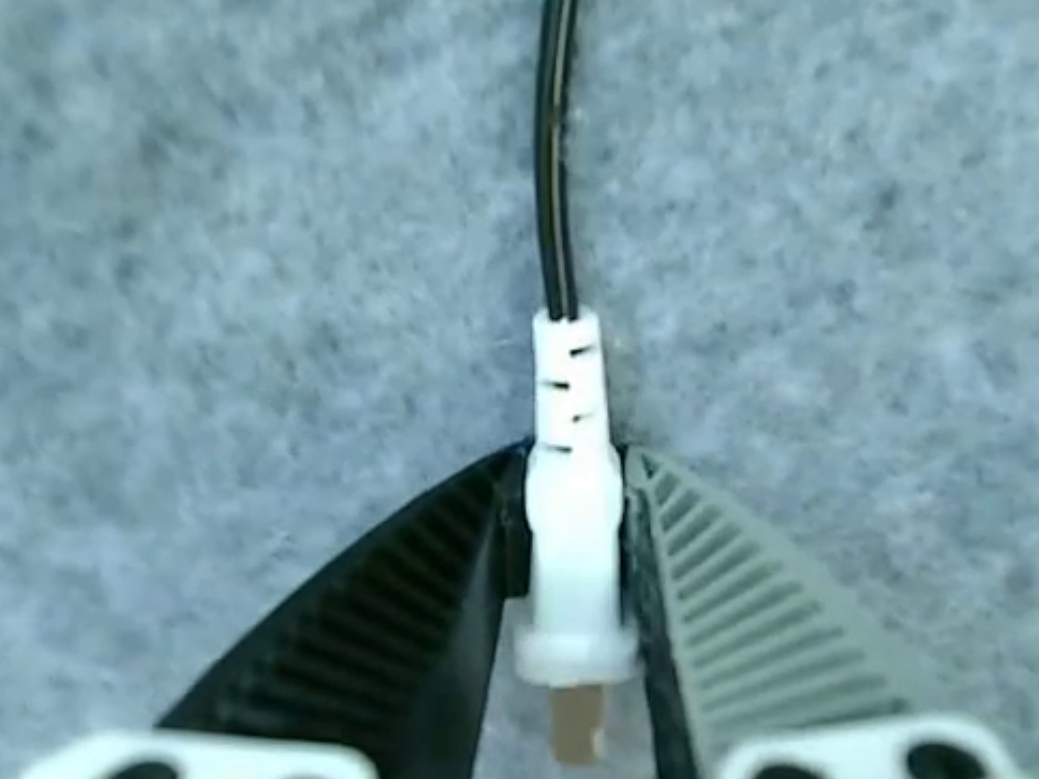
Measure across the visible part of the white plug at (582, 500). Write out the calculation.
True span ≈ 1.1 cm
Endpoints: (524, 500), (623, 500)
Span in the image = 623 - 524 = 99 px
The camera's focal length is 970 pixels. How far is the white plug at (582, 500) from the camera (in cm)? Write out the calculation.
Distance from the camera = focal length · true span / span in the image = 970 · 1.1 / 99 = 10.8 cm
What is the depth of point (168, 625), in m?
0.120
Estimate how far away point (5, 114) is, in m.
0.095
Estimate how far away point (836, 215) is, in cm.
9.6
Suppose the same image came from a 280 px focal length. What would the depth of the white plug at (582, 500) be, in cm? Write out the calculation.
Distance from the camera = focal length · true span / span in the image = 280 · 1.1 / 99 = 3.1 cm
